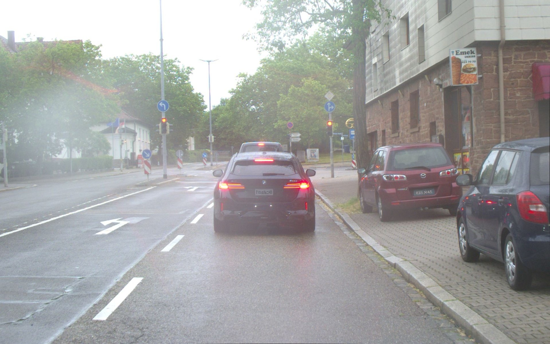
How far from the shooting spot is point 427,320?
8.89 meters

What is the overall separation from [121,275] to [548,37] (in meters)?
14.7

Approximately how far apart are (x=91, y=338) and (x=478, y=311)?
340 centimetres

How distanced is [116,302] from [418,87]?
24.4m

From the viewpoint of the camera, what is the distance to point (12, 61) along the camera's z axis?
7491 centimetres

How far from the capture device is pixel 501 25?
23.2 metres

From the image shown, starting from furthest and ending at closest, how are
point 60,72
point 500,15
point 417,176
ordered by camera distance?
point 60,72, point 500,15, point 417,176

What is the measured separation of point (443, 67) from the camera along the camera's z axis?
2830 cm

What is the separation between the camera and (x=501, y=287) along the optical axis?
9774mm

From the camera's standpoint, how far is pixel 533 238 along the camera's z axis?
358 inches

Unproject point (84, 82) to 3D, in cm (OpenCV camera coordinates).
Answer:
(-1485, -669, 7719)

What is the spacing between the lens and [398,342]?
7.88m

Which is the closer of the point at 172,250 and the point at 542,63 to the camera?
the point at 172,250

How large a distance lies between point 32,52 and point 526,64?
2296 inches

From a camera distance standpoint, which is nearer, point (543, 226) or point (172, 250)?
point (543, 226)

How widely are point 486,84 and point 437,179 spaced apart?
5440mm

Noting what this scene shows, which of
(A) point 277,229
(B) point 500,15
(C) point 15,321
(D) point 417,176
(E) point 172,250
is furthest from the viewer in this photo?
(B) point 500,15

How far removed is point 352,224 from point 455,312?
37.9 feet

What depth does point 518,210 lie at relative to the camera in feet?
30.1

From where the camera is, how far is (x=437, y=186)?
749 inches

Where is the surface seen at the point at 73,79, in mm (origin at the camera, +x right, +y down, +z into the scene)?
(-15589, -6896, 76623)

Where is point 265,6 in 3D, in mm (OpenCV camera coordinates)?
(-202, -4278, 26128)

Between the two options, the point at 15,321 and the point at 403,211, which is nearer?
the point at 15,321
